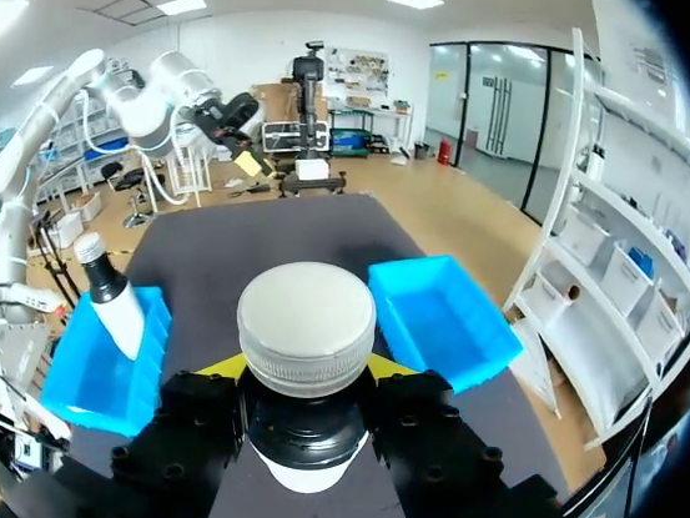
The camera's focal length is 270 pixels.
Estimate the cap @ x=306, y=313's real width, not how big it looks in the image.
0.041 m
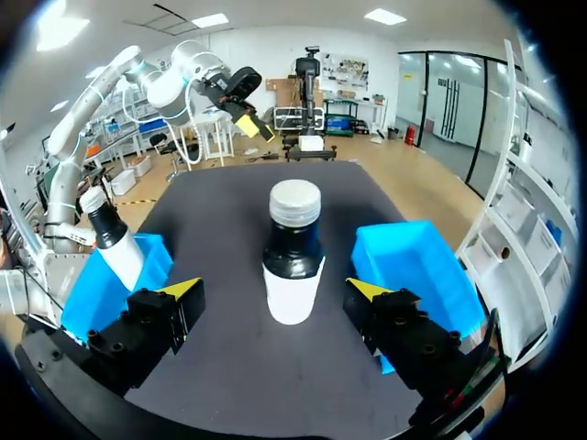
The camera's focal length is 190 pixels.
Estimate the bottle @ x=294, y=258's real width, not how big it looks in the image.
0.056 m
